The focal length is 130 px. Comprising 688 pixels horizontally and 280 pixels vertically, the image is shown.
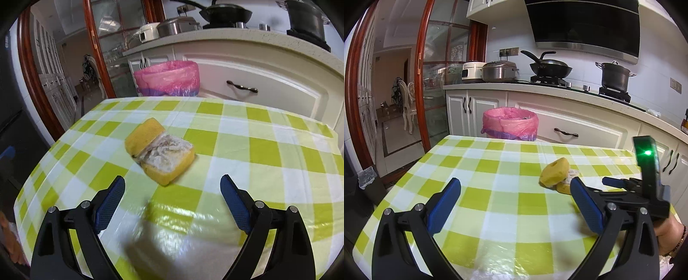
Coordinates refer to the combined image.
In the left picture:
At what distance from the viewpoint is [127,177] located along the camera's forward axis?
185mm

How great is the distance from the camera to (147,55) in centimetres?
76.8

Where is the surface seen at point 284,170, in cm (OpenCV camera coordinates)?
(16.4, 4.0, 14.1)

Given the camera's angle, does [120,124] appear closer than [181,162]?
No

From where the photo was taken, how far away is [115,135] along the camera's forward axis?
0.903ft

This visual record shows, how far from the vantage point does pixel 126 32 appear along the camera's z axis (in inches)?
40.68

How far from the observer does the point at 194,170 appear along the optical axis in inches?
6.96

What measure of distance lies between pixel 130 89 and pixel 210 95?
1205mm

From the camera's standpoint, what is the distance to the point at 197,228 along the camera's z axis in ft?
0.387

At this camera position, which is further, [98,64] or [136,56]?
[98,64]

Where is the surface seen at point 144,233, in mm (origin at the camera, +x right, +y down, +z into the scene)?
(-32, 101, 121)

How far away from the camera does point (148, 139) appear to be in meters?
0.151

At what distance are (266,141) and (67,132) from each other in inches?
22.38

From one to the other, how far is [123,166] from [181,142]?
3.99 inches

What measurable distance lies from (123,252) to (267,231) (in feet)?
0.468

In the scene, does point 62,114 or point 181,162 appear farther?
point 62,114

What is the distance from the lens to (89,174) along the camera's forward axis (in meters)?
0.199
